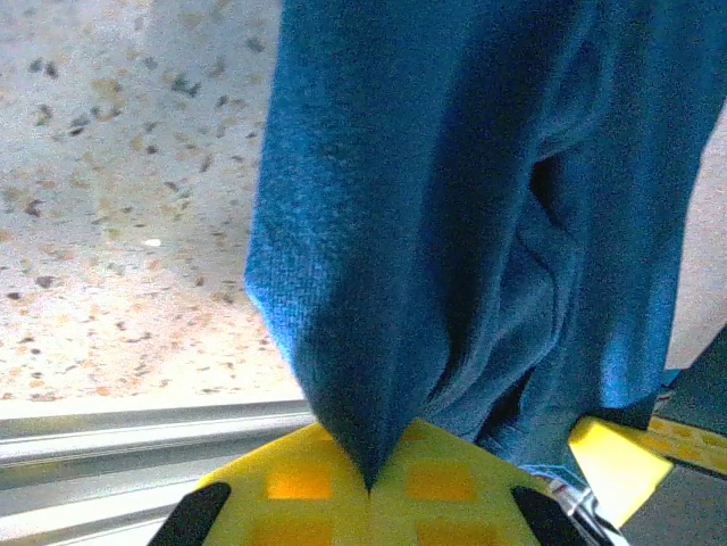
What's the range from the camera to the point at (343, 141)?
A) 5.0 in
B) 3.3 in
B
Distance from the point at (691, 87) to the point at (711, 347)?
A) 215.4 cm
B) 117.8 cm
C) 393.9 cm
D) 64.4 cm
D
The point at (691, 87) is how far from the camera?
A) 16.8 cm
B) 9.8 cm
A
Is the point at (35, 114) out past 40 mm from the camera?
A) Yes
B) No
A
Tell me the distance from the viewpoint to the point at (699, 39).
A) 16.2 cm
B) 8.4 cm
A
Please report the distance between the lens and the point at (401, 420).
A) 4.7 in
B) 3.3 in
B
